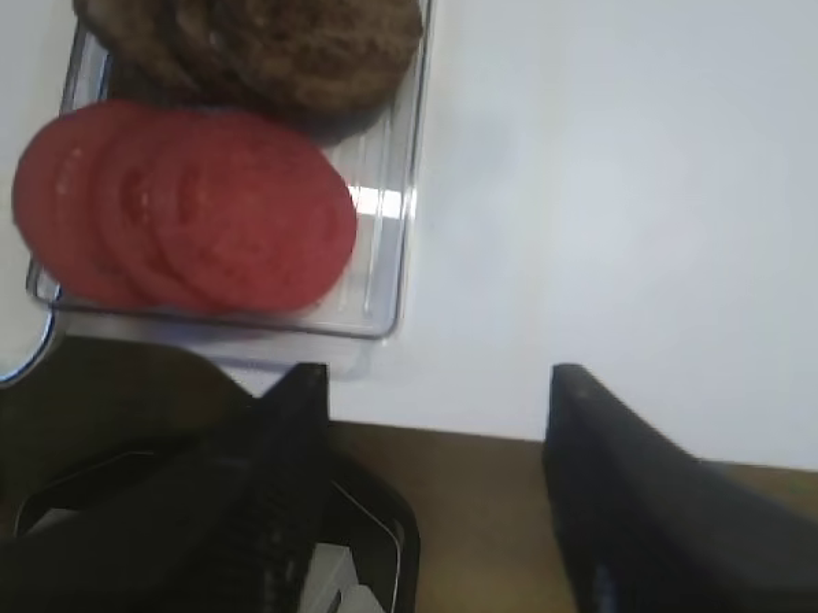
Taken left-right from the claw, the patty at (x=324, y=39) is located 5 cm to the left.
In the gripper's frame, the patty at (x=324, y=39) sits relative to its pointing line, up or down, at 6 cm up.
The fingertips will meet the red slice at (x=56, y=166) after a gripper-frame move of 13 cm to the left, 2 cm up and 13 cm forward.
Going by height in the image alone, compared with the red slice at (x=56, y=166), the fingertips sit lower.
